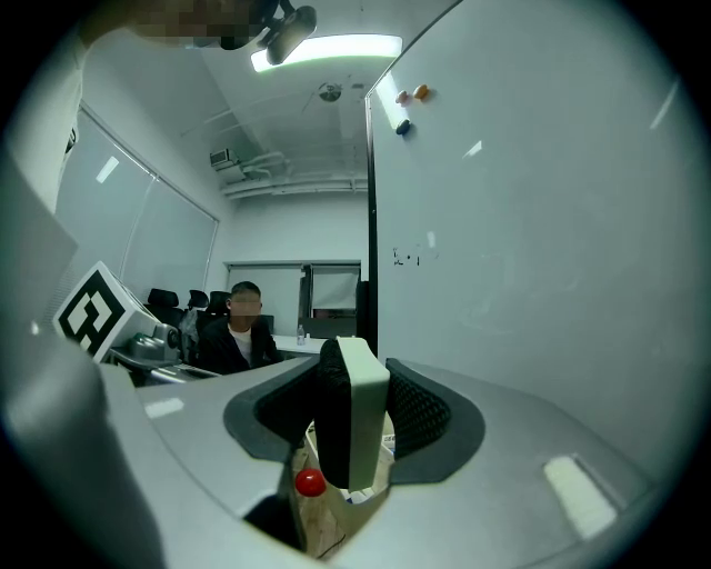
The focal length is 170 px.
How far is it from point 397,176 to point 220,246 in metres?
2.855

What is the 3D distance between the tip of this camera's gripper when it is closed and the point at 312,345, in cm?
168.0

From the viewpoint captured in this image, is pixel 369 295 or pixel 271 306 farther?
pixel 271 306

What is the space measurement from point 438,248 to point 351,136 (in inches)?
102.18

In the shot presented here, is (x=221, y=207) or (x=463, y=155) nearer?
(x=463, y=155)

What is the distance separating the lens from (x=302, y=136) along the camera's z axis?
1.848 metres

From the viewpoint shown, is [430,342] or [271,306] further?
[271,306]

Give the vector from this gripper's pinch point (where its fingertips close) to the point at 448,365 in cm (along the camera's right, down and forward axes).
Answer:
(9.0, 2.4, 2.5)

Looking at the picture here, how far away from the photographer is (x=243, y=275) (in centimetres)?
225.7

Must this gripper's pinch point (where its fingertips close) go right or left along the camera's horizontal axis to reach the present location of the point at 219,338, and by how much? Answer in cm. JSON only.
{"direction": "left", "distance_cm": 72.5}

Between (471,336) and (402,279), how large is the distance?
101 mm

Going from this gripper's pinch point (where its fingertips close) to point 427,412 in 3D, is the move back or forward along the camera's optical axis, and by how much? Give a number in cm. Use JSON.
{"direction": "back", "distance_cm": 4.9}

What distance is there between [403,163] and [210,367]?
3.868ft

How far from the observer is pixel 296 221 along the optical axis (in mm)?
2265

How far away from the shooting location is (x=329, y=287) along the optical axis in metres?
2.296

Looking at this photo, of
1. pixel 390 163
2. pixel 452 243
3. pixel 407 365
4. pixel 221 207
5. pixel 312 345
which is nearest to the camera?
pixel 407 365

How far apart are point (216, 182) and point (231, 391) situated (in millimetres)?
3101

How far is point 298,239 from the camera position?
2.224 m

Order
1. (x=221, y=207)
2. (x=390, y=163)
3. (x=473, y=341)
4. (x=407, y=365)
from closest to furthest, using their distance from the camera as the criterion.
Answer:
(x=407, y=365)
(x=473, y=341)
(x=390, y=163)
(x=221, y=207)

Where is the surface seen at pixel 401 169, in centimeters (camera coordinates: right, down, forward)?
(6.7, -16.1, 21.5)

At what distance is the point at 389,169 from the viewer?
0.795ft

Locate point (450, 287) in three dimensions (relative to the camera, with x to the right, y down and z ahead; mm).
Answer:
(86, 7, 141)

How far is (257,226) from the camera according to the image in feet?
7.472

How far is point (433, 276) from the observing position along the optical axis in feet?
0.523

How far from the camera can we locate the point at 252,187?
6.647ft

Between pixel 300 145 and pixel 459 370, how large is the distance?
2.861 m

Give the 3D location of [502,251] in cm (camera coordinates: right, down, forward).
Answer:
(11.1, -2.1, 10.2)
